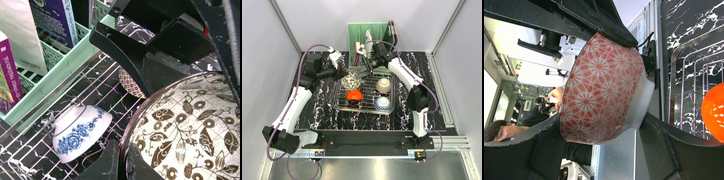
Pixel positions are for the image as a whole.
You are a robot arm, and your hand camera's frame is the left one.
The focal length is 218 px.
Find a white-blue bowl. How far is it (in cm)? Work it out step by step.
Pixel: (78, 132)
Endpoints: (53, 149), (101, 108)
Size in pixels = √((101 − 53)² + (149 − 108)²) = 63 px
True size ≈ 10.0 cm
Depth = focal length × true size ÷ size in pixels = 218 × 10.0 ÷ 63 = 34.6 cm
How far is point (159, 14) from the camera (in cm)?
17.0
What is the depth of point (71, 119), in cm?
34.0
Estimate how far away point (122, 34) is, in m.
0.181
